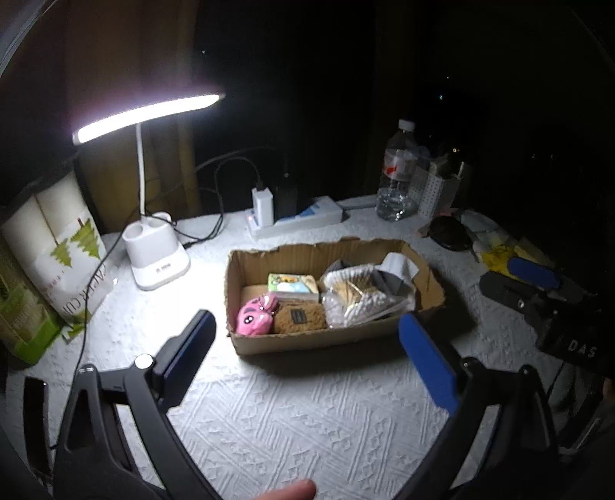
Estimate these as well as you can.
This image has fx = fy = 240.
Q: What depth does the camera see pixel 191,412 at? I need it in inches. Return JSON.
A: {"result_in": 7.4}
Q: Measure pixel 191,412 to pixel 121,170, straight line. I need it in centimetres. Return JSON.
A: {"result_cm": 45.0}
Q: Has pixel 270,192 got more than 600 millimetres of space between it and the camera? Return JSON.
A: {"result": false}
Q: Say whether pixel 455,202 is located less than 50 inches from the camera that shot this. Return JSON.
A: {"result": true}
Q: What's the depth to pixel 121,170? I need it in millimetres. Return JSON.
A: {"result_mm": 349}
